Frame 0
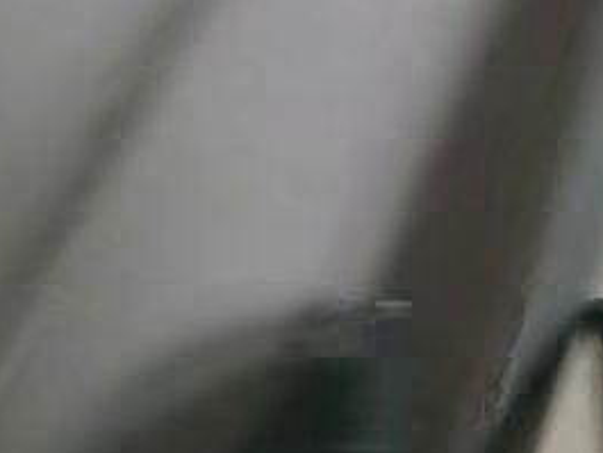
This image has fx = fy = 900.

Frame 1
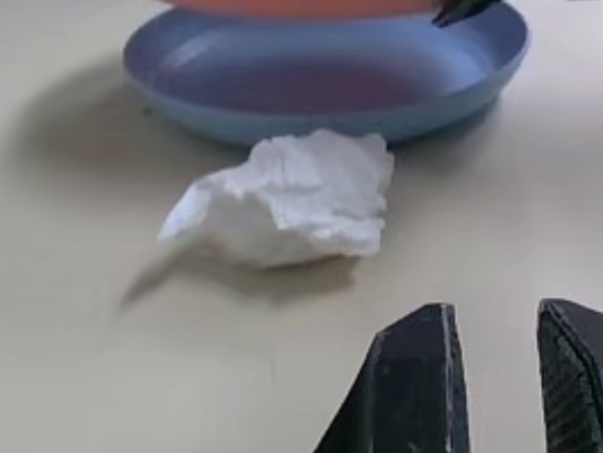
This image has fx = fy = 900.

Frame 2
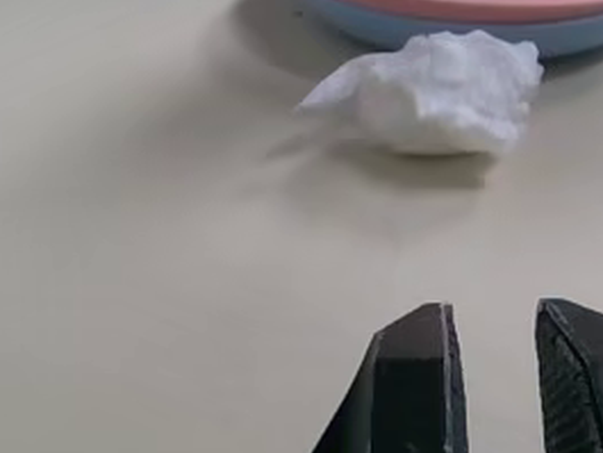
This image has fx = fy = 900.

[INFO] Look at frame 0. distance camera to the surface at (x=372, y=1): 13 cm
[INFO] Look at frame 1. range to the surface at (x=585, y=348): 8 cm
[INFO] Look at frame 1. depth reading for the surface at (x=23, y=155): 41 cm
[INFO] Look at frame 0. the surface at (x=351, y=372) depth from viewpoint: 8 cm
